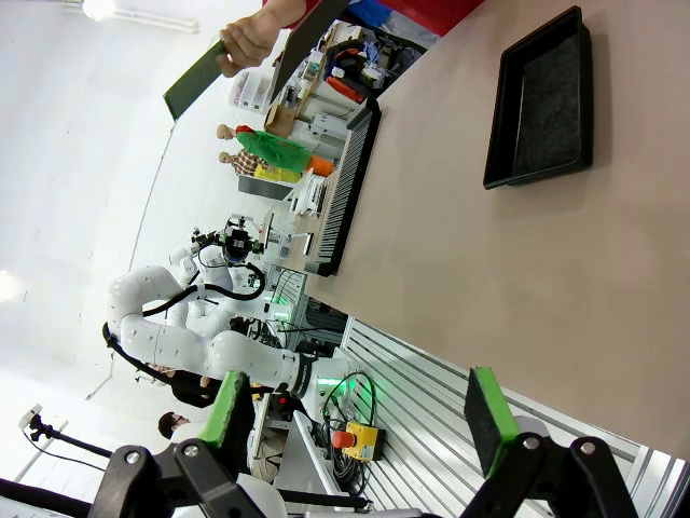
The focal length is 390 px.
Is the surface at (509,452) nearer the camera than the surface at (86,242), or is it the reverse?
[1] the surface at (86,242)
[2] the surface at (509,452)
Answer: 2
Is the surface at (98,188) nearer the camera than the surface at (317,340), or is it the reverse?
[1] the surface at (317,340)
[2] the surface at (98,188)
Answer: 1
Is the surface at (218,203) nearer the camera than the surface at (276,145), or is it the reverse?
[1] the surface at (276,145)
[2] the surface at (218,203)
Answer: 1
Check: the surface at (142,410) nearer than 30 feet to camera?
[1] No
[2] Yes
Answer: 2
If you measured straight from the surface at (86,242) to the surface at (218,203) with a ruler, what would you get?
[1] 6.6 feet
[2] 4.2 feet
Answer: 1
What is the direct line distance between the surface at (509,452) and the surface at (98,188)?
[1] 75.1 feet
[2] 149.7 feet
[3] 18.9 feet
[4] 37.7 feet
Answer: 3
